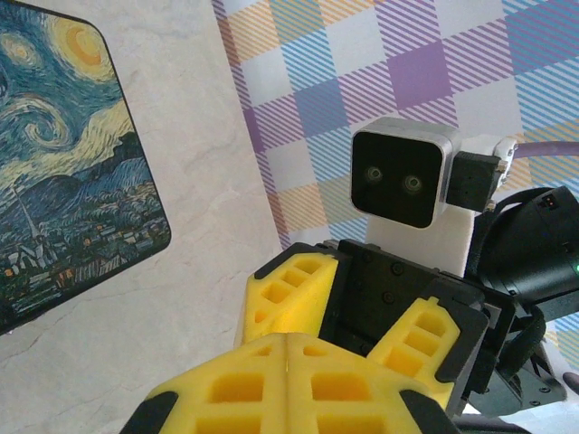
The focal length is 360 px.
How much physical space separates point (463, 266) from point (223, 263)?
1.233ft

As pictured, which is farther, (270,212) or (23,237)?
(270,212)

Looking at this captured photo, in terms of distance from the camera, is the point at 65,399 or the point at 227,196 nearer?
the point at 65,399

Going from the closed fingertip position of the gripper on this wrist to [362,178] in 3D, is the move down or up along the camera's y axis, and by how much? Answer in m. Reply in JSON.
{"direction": "up", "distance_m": 0.053}

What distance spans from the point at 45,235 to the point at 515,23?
66.3cm

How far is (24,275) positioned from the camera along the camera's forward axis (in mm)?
188

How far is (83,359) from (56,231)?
0.14 metres

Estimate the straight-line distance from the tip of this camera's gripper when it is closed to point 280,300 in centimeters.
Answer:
5.3

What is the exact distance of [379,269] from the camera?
171mm

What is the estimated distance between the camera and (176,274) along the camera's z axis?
412 millimetres

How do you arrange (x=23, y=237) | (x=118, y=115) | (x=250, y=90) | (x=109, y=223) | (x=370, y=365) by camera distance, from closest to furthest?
(x=370, y=365), (x=23, y=237), (x=109, y=223), (x=118, y=115), (x=250, y=90)

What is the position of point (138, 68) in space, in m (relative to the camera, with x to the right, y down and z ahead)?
(-0.172, -0.178, 0.417)

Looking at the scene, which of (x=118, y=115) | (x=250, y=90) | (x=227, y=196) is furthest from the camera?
(x=250, y=90)

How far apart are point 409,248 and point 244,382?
127 mm

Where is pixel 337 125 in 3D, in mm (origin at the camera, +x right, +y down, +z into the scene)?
(100, -173, 662)

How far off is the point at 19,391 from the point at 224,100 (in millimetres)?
470

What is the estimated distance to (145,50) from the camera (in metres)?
0.43

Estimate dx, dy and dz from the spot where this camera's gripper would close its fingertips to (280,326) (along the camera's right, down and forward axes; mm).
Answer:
(-2, 6, 41)

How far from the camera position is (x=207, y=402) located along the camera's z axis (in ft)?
0.20

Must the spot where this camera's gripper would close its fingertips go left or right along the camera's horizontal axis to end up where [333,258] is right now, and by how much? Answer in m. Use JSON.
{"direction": "right", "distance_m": 0.022}

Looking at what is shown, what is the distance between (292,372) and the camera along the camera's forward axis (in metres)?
0.07

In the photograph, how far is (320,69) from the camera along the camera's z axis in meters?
0.65

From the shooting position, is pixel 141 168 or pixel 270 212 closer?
pixel 141 168

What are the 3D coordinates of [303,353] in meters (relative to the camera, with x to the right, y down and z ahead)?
(0.004, 0.030, 0.078)

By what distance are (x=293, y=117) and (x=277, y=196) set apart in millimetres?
163

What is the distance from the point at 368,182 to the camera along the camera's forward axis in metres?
0.16

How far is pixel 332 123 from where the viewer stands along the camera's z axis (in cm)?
66.5
